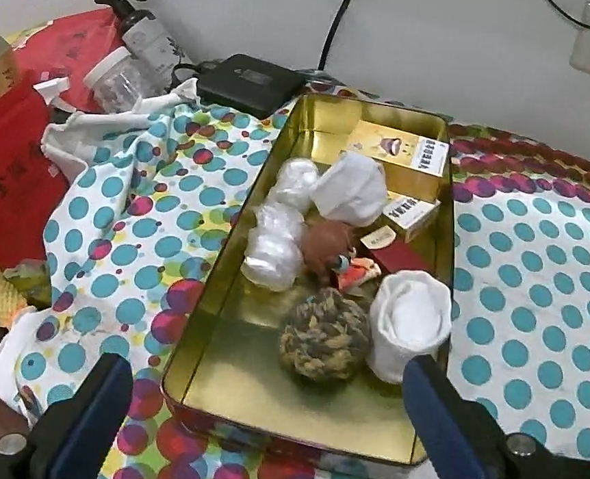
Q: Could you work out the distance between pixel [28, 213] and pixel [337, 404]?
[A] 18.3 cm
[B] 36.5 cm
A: B
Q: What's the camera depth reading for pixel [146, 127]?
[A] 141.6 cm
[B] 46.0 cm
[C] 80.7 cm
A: B
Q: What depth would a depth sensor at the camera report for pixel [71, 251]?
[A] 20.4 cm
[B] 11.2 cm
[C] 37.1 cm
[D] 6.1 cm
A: C
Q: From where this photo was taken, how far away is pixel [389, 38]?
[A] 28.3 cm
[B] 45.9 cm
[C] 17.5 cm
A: B
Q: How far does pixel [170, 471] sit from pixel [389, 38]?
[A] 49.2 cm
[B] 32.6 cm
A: A
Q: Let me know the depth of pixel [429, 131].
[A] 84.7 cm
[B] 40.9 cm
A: B
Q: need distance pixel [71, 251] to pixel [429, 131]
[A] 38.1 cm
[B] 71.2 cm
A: A
